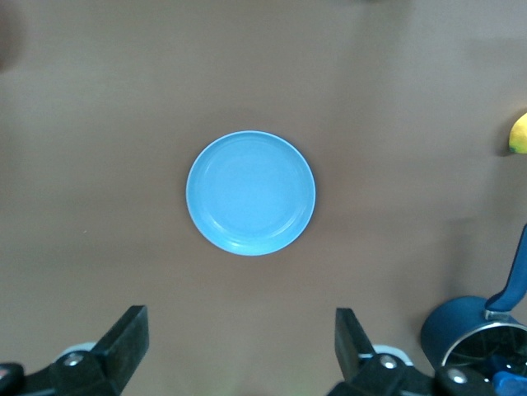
- the blue plate breadth: 20 cm
- the blue plate camera range: 50 cm
